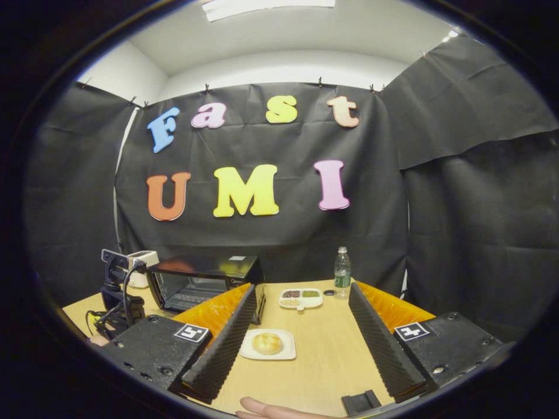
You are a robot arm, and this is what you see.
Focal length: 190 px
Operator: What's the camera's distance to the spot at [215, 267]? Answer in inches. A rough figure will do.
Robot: Approximately 20 in.
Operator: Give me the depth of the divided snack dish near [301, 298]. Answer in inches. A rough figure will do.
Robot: Approximately 24 in.
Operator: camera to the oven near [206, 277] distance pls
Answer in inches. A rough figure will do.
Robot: Approximately 18 in.
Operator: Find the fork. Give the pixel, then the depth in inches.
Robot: This image doesn't seem to have a fork in it.
